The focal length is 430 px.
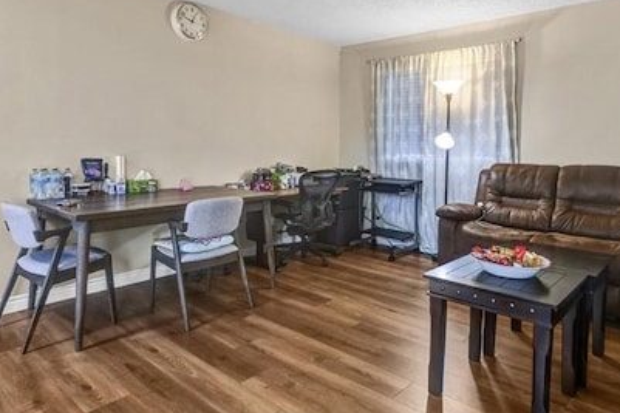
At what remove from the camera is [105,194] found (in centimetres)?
325

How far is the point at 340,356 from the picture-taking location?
245cm

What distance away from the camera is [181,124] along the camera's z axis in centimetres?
376

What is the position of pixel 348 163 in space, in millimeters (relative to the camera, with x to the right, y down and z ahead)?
(499, -570, 5423)

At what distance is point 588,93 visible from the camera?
3567 mm

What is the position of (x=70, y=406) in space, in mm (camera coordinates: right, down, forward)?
(-1058, 870, 2027)

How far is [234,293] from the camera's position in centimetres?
346

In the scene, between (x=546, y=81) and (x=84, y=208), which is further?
(x=546, y=81)

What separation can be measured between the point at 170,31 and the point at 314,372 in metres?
2.94

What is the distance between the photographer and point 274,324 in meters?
2.87

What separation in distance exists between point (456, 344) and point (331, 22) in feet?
10.5

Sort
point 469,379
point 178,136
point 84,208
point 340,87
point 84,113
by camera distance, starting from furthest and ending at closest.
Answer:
point 340,87 → point 178,136 → point 84,113 → point 84,208 → point 469,379

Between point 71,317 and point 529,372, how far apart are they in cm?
281

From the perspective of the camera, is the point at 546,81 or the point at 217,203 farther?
the point at 546,81

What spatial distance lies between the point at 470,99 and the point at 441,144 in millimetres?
549

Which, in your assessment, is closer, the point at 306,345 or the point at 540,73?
the point at 306,345

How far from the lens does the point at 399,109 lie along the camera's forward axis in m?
4.73

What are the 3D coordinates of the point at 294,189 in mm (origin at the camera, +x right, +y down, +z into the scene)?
(-148, -183, 4221)

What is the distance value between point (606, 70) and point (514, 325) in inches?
92.7

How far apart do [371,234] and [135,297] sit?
245 centimetres

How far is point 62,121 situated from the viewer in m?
3.08

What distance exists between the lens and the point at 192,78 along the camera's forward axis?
378 centimetres

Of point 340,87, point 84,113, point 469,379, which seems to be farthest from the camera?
point 340,87
